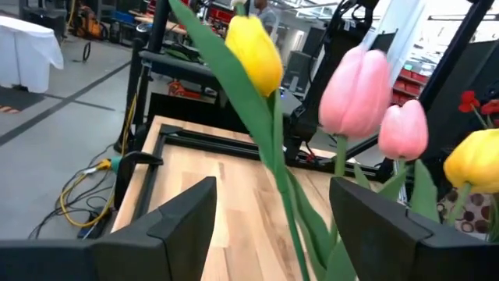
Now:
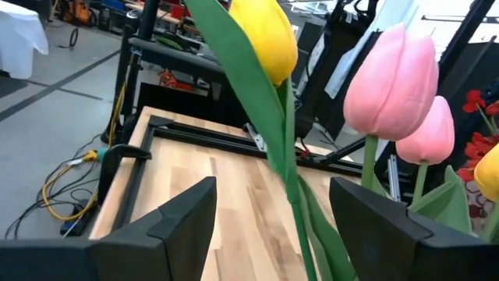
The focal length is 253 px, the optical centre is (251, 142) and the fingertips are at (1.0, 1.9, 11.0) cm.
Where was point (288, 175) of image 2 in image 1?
[276, 170]
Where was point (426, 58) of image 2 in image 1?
[378, 73]
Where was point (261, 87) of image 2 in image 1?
[253, 99]
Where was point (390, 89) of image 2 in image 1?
[351, 98]
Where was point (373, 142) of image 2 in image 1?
[344, 141]
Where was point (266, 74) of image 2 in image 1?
[256, 88]
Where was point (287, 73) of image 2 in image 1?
[273, 87]
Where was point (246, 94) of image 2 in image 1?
[240, 105]
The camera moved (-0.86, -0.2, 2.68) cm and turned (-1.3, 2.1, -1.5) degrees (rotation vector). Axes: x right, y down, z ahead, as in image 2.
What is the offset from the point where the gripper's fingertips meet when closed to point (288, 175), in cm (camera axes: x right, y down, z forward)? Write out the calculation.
In image 1: (276, 170)
Lens distortion: small
With the camera's turn undone = (276, 170) rotated by (1.3, -2.1, 1.5) degrees = (266, 165)
Shift in x = 266 - 288 = -22 px
Pixels from centre = 266 - 251 = 15 px
Depth = (focal length * move right - pixels from centre * move ahead) / shift = (253 * (-0.86) - 15 * 2.68) / (-22) = (-217.58 - 40.2) / (-22) = -257.78 / (-22) = 11.7 cm
Right of the camera = (x - centre x) * depth / focal length = (288 - 251) * 11.7 / 253 = 1.7 cm
Down from the camera = (y - centre y) * depth / focal length = (175 - 142) * 11.7 / 253 = 1.5 cm
Offset = (right, down, depth) - fingertips = (1.7, 1.5, 11.7) - (1.0, 1.9, 11.0) = (0.7, -0.4, 0.7) cm
Between the fingers? maybe
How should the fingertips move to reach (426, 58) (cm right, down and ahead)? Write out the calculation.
In image 1: (378, 73)
Lens distortion: small
With the camera's turn undone = (378, 73) rotated by (1.3, -2.1, 1.5) degrees = (369, 71)
Shift in x = 369 - 426 = -57 px
Pixels from centre = 369 - 251 = 118 px
Depth = (focal length * move right - pixels from centre * move ahead) / shift = (253 * (-0.86) - 118 * 2.68) / (-57) = (-217.58 - 316.24) / (-57) = -533.82 / (-57) = 9.4 cm
Right of the camera = (x - centre x) * depth / focal length = (426 - 251) * 9.4 / 253 = 6.5 cm
Down from the camera = (y - centre y) * depth / focal length = (58 - 142) * 9.4 / 253 = -3.1 cm
Offset = (right, down, depth) - fingertips = (6.5, -3.1, 9.4) - (1.0, 1.9, 11.0) = (5.5, -5.0, -1.6) cm
Between the fingers? no
